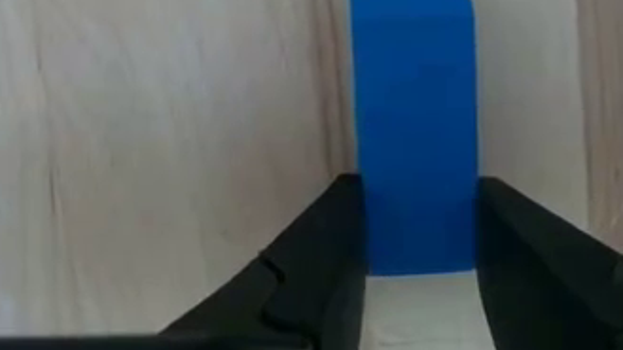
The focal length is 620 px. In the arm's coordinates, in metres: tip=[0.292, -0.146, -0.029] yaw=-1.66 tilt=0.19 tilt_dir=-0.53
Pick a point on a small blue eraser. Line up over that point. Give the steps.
Small blue eraser: pixel (411, 105)
Where the gripper would land: (411, 198)
Gap right in the picture ≈ -0.003 m
Gap up in the picture ≈ 0.021 m
Picture right, in the arm's axes = (cos(yaw), sin(yaw)) = (cos(-1.66), sin(-1.66)) = (-0.089, -0.996)
Picture up, in the arm's axes = (-sin(yaw), cos(yaw)) = (0.996, -0.089)
Move = gap right × picture right + gap up × picture up = -0.003 × (-0.089, -0.996) + 0.021 × (0.996, -0.089) = (0.021, 0.001) m
Target = tip + move = (0.292, -0.146) + (0.021, 0.001) = (0.313, -0.145) m
Length of the move = √(0.021² + 0.001²) = 0.021 m
Already lined up (within 0.02 m)? 0.021 ≥ 0.02, so no
